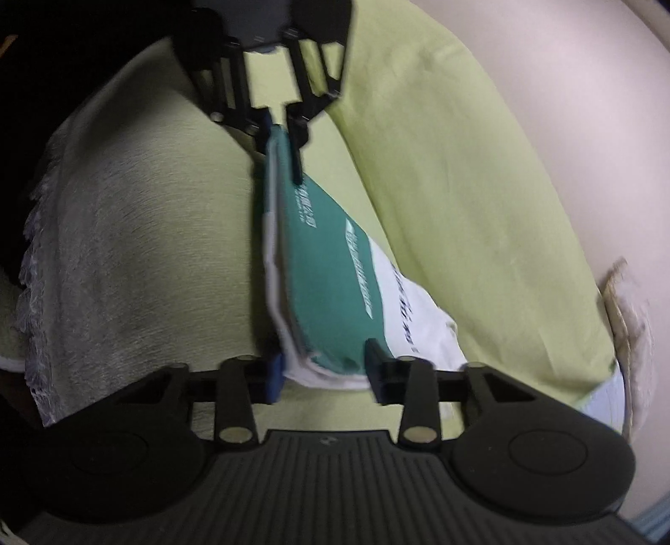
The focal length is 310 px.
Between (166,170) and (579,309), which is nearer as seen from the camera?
(166,170)

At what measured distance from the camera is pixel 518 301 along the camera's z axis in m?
0.566

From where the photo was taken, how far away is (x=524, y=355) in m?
0.550

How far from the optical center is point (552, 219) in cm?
56.3

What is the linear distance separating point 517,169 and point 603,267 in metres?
0.401

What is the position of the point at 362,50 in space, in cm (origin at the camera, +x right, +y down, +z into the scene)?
(7.6, -59.9, 71.5)

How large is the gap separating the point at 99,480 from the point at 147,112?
0.200 metres

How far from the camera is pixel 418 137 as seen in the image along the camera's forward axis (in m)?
0.654

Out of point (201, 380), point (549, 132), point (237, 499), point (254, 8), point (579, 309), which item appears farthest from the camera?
point (549, 132)

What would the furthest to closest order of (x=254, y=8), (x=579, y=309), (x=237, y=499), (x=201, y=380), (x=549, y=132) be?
1. (x=549, y=132)
2. (x=579, y=309)
3. (x=254, y=8)
4. (x=201, y=380)
5. (x=237, y=499)

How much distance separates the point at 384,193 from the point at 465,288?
26.4 cm

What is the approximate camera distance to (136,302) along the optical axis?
5.11 inches

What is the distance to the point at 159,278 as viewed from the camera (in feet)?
0.443

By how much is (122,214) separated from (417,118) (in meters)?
0.679

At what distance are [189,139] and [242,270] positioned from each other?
3.45 inches

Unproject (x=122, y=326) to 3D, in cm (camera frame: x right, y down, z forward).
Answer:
(-10.1, 2.6, 12.6)

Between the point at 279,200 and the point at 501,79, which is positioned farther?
the point at 501,79

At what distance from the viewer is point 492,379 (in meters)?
0.079

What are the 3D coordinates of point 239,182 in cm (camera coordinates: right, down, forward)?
(-6.1, -5.7, 19.2)

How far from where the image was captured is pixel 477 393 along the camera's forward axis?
72 millimetres

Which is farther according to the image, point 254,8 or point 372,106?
point 372,106

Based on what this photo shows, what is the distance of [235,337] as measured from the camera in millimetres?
154

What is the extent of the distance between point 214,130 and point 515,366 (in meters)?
0.645
